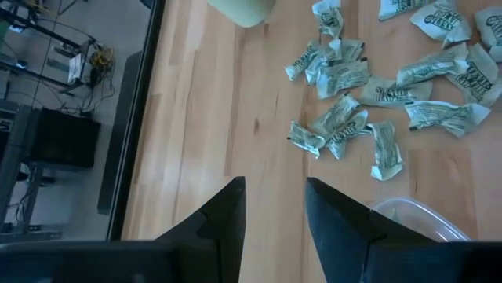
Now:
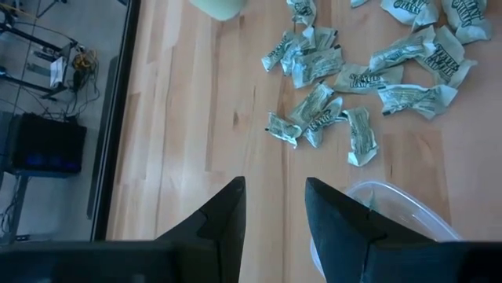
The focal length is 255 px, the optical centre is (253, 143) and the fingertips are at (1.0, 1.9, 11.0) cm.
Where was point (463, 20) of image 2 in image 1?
[498, 38]
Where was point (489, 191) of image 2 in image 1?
out of view
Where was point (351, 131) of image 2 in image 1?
[376, 145]
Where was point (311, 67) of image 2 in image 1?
[337, 79]
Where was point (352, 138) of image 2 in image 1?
[377, 152]
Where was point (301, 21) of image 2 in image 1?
[327, 32]
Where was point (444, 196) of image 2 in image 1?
[472, 214]
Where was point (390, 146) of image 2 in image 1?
[416, 162]
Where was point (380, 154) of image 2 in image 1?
[406, 170]
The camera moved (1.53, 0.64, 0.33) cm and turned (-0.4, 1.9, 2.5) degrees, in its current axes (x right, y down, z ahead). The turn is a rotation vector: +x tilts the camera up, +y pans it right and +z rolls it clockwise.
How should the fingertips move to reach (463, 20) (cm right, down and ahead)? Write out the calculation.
Match in image 1: (498, 38)
Lens distortion: small
With the camera's turn undone = (498, 38) rotated by (0.4, -1.9, -2.5) degrees = (478, 29)
Parallax in x = 478 - 463 = 15 px
Pixels from centre = 478 - 253 = 225 px
Depth = (focal length * move right - pixels from centre * move ahead) / parallax = (255 * 1.53 - 225 * 0.33) / 15 = (390.15 - 74.25) / 15 = 315.9 / 15 = 21.1 cm
Right of the camera: about 17.6 cm
Down from the camera: about -10.4 cm
From the fingertips = (right, down, depth) - fingertips = (17.6, -10.4, 21.1) - (1.0, 1.9, 11.0) = (16.6, -12.3, 10.1) cm
Is that point where the fingertips would close? no
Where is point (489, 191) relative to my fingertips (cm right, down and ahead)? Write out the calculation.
Match in image 1: out of view, so can't triangulate
Estimated depth: about 18.3 cm
Right of the camera: about 17.2 cm
Down from the camera: about 3.5 cm
From the fingertips = (right, down, depth) - fingertips = (17.2, 3.5, 18.3) - (1.0, 1.9, 11.0) = (16.2, 1.6, 7.3) cm
Is that point where the fingertips would close? no
